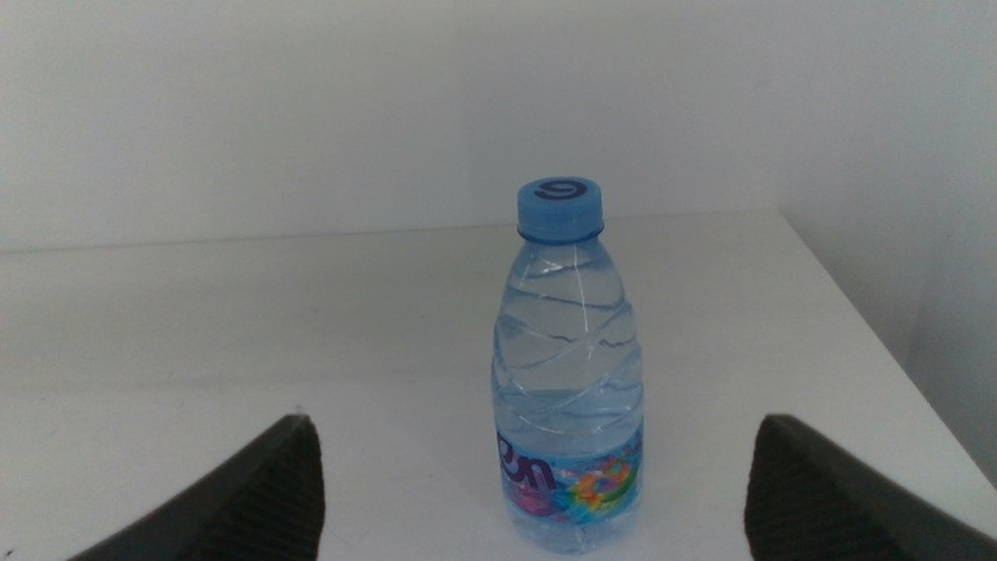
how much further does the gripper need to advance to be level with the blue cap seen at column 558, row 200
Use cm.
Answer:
About 14.3cm.
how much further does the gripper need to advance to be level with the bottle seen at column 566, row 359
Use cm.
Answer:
About 14.0cm.
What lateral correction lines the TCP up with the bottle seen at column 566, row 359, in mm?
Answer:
Around 18mm to the right.
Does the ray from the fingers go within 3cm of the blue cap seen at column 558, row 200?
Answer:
yep
